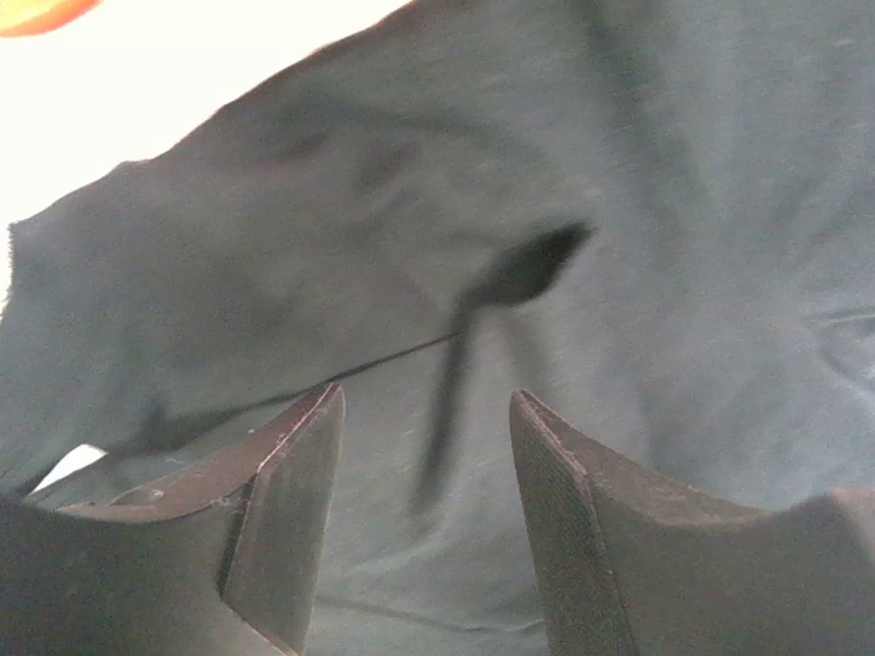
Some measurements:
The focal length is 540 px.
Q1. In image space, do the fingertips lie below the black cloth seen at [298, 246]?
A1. Yes.

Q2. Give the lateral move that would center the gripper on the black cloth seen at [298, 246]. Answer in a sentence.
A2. The side-to-side move that centers the gripper on the black cloth seen at [298, 246] is 3.6 centimetres left.

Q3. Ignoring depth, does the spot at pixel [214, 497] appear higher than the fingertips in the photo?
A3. No.

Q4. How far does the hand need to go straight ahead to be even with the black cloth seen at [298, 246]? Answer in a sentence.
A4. In the pointing direction, the distance still to close between the jaws and the black cloth seen at [298, 246] is 3.5 centimetres.

